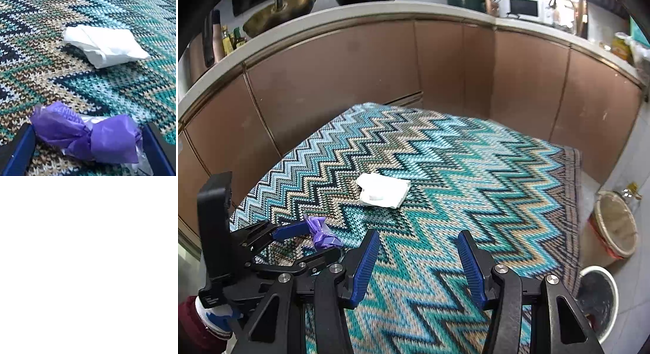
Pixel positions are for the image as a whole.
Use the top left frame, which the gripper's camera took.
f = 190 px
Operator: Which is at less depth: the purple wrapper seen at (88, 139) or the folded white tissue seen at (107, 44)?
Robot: the purple wrapper
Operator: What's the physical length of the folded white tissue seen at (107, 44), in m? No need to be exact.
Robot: 0.07 meters
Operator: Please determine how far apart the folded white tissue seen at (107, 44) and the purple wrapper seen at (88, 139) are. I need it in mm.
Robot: 95 millimeters
